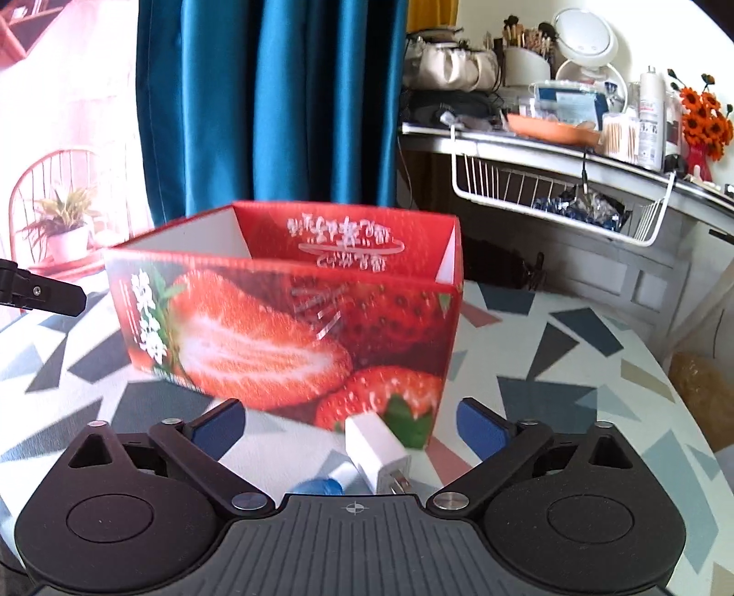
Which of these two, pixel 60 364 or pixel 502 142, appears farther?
pixel 502 142

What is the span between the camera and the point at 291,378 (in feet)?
0.78

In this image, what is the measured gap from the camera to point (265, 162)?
1.722 ft

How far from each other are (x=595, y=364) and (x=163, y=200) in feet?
2.60

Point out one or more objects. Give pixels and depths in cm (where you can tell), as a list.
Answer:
- cluttered shelf [573,137]: 35.7 cm
- white wire basket [550,201]
- white charger plug [376,453]: 19.1 cm
- box [285,330]: 22.0 cm

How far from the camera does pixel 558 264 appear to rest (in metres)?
0.89

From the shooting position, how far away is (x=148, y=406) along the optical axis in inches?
10.31

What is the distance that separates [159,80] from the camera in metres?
0.43

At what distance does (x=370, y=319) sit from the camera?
19.9 centimetres

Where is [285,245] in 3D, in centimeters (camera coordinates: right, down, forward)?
(-8.7, -9.9, 43.8)

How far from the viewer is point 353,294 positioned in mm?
194

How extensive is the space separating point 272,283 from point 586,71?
99.5 centimetres

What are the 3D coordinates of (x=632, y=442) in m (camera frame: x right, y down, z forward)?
(0.257, 0.111, 0.219)

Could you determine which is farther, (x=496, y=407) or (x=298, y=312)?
(x=496, y=407)

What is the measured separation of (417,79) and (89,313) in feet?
2.19

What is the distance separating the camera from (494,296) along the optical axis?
0.50m

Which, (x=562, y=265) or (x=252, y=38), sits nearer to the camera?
(x=252, y=38)

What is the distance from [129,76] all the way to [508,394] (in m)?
1.17
